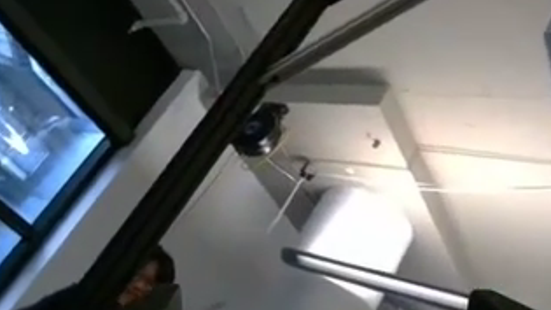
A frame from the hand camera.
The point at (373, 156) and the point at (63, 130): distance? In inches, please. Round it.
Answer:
About 77 in apart.
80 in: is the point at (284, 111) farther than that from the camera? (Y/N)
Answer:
Y
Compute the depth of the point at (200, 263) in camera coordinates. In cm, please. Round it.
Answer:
Maybe 350 cm.
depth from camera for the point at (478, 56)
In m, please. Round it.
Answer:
Roughly 2.71 m.
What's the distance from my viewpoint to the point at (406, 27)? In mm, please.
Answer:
2800 mm or so.
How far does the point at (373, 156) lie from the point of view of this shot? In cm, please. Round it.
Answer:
Looks like 355 cm.
